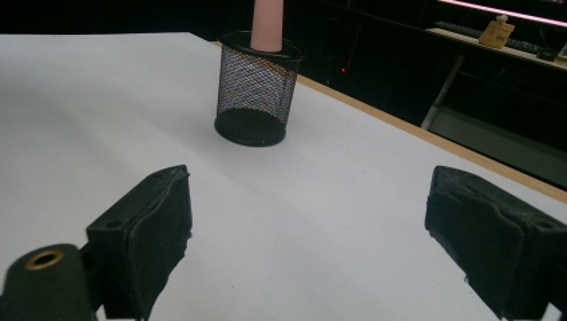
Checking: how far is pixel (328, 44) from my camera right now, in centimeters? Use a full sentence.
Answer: In this image, the depth of pixel (328, 44) is roughly 176.2 cm.
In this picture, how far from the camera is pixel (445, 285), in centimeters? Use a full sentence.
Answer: Measured from the camera, pixel (445, 285) is 20.6 cm away.
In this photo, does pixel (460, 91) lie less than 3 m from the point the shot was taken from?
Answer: Yes
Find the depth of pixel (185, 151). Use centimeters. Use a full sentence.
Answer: The z-distance from the camera to pixel (185, 151) is 27.9 cm.
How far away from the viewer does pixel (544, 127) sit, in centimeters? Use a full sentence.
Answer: Relative to the camera, pixel (544, 127) sits at a depth of 132.9 cm.
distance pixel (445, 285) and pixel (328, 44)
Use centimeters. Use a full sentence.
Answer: The distance of pixel (445, 285) from pixel (328, 44) is about 175.3 cm.
